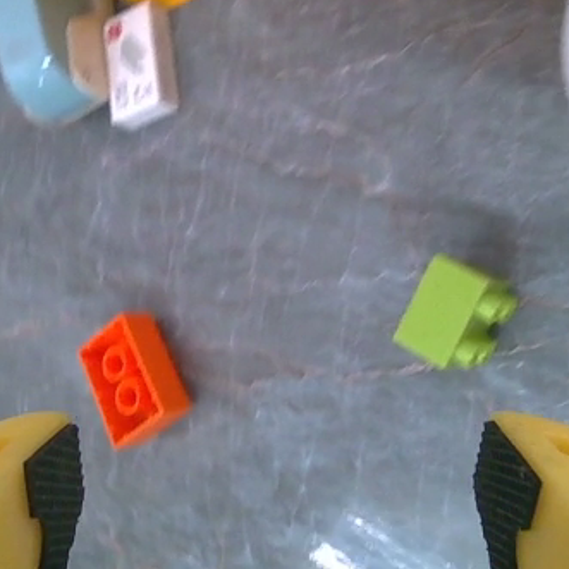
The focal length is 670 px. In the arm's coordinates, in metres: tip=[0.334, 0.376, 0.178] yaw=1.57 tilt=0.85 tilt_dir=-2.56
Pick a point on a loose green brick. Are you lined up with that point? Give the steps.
Loose green brick: at (454, 313)
Where the gripper would land if lowered straight down: (530, 387)
Offset right in the picture ≈ -0.014 m
Offset up in the picture ≈ 0.024 m
Picture right, in the arm's axes = (cos(yaw), sin(yaw)) = (cos(1.57), sin(1.57)) = (0.001, 1.000)
Picture up, in the arm's axes = (-sin(yaw), cos(yaw)) = (-1.000, 0.001)
Move = offset right × picture right + offset up × picture up = -0.014 × (0.001, 1.000) + 0.024 × (-1.000, 0.001) = (-0.024, -0.014) m
Goal = tip + move = (0.334, 0.376) + (-0.024, -0.014) = (0.310, 0.362) m
Length of the move = √((-0.024)² + (-0.014)²) = 0.028 m
Lined up (within 0.02 m)? 0.028 ≥ 0.02, so no
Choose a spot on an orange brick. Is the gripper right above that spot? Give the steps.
Orange brick: at (133, 379)
Where the gripper would land if lowered straight down: (530, 387)
Offset right in the picture ≈ -0.157 m
Offset up in the picture ≈ 0.001 m
Picture right, in the arm's axes = (cos(yaw), sin(yaw)) = (cos(1.57), sin(1.57)) = (0.001, 1.000)
Picture up, in the arm's axes = (-sin(yaw), cos(yaw)) = (-1.000, 0.001)
Move = offset right × picture right + offset up × picture up = -0.157 × (0.001, 1.000) + 0.001 × (-1.000, 0.001) = (-0.001, -0.157) m
Goal = tip + move = (0.334, 0.376) + (-0.001, -0.157) = (0.333, 0.219) m
Length of the move = √((-0.001)² + (-0.157)²) = 0.157 m
Lined up (within 0.02 m)? 0.157 ≥ 0.02, so no
